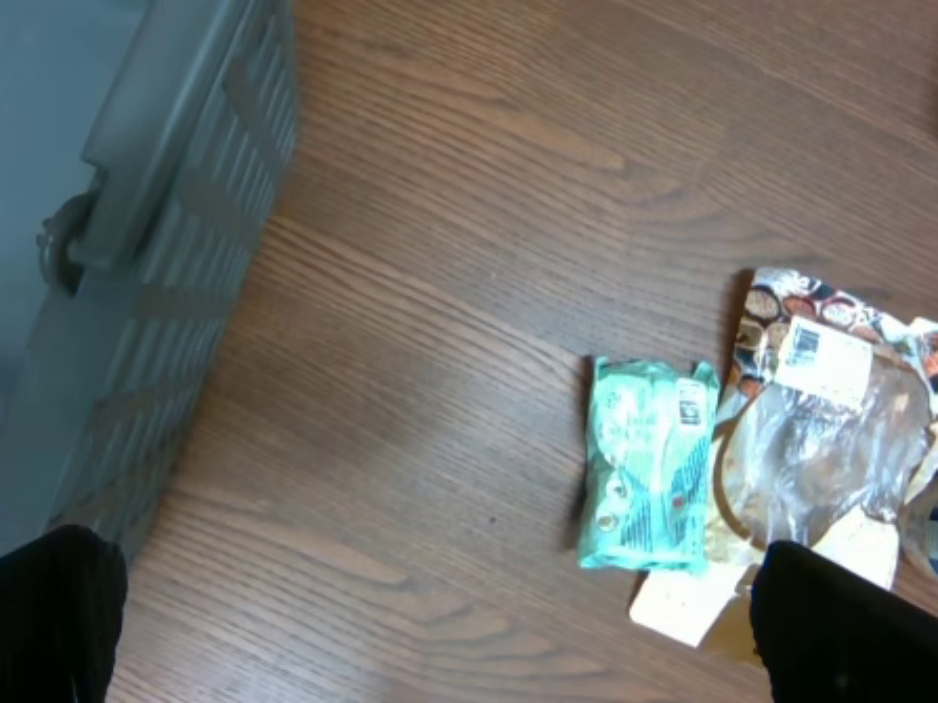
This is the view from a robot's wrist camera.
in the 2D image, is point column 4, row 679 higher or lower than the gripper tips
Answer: lower
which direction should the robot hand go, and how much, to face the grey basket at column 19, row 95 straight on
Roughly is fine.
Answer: left: 9 inches; up: 1 inch
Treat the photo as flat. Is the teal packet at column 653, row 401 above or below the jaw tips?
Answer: above
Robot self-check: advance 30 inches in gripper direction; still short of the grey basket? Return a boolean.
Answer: false
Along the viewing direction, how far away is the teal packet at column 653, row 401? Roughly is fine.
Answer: 15 inches
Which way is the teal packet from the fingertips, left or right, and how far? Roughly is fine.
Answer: right: 5 inches
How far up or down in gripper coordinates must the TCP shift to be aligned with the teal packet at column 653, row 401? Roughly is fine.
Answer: down: 5 inches
